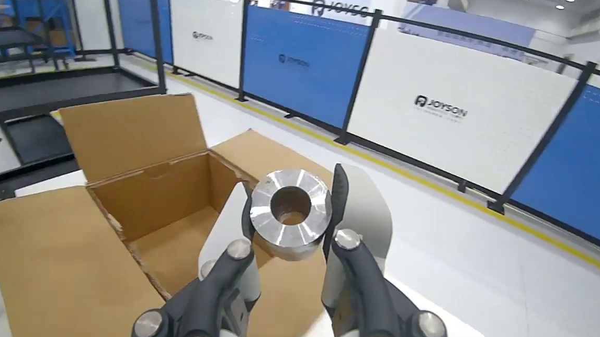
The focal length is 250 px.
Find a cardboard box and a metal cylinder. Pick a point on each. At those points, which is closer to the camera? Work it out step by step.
Cardboard box: at (84, 258), depth ≈ 27.5 cm
Metal cylinder: at (291, 202), depth ≈ 11.9 cm
Comparison: 11.9 < 27.5
Closer to the camera: metal cylinder
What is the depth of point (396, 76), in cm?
217.1
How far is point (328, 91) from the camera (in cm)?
248.9
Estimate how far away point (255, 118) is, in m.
2.619
